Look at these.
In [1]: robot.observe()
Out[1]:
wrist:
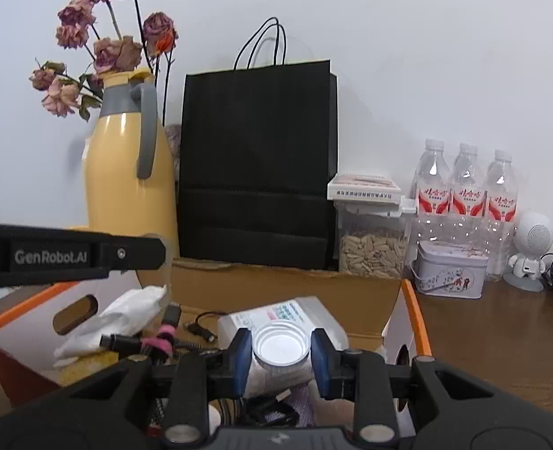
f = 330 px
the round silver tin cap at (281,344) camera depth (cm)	21.7
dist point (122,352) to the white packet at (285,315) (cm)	12.2
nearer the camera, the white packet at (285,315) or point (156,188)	white packet at (285,315)
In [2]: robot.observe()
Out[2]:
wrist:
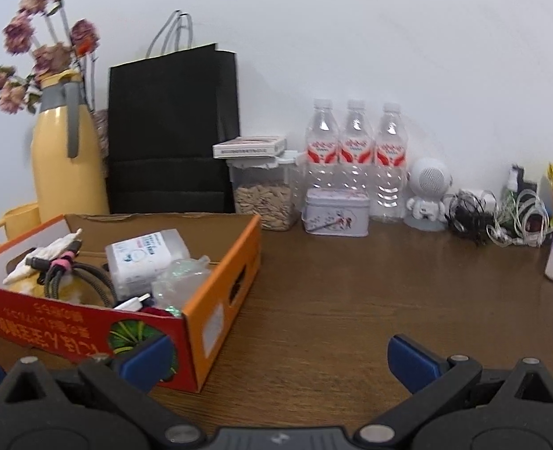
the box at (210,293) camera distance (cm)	23.0
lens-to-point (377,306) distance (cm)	32.8
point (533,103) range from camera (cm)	50.0
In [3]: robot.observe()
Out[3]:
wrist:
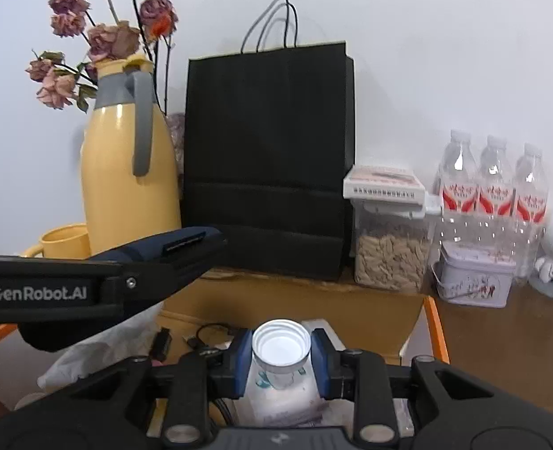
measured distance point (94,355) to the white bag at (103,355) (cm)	0.6
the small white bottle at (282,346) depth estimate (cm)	12.4
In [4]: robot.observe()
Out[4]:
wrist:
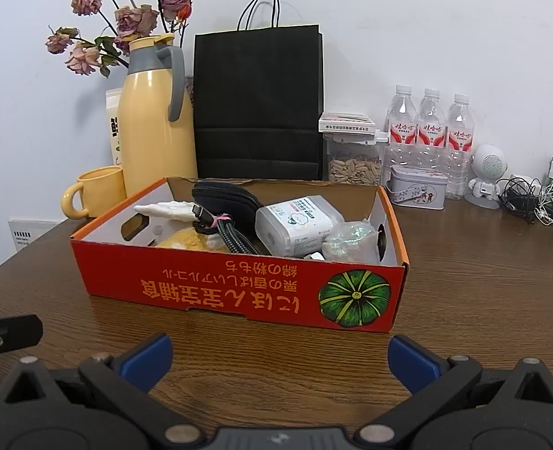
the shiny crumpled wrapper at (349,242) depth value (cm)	31.6
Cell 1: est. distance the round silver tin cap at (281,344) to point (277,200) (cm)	30.4
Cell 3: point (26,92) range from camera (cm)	75.7
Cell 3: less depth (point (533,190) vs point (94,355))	point (94,355)
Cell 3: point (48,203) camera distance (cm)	82.1
